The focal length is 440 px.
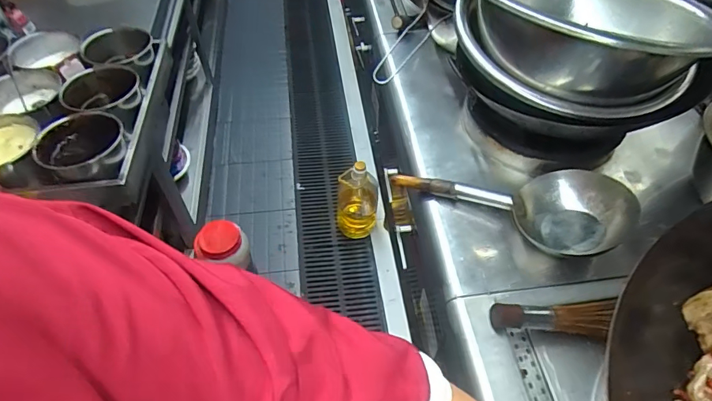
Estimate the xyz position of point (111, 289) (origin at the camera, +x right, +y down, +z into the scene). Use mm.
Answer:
(-125, 45, 223)

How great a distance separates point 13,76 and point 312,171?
1.19 metres

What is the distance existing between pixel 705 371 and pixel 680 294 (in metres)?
0.11

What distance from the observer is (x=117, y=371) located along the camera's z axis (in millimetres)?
212

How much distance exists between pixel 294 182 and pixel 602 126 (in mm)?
1396

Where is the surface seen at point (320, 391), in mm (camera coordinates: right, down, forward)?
(-25, 132, 305)

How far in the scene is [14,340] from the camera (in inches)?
7.20

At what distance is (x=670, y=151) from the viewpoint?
102.4 cm

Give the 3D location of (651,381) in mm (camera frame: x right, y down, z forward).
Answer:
(413, 252, 612)

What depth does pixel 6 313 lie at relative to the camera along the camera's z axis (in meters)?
0.18

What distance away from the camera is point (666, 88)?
0.77 metres

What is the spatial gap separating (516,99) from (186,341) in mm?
743

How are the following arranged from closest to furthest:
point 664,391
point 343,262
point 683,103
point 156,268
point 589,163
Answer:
point 156,268 < point 664,391 < point 683,103 < point 589,163 < point 343,262

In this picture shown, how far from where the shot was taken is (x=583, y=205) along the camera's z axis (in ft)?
2.84

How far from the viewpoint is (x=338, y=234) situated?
1794mm

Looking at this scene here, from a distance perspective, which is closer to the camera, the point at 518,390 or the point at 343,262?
the point at 518,390

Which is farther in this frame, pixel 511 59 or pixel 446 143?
pixel 446 143

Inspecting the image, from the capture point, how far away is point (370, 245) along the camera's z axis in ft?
5.79

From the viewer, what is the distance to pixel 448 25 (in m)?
1.14

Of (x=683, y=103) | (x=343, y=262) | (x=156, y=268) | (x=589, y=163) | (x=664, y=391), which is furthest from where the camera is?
(x=343, y=262)

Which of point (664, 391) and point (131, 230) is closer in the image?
point (131, 230)

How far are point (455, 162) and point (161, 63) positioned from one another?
2.651 feet

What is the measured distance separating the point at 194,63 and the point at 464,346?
189.0cm
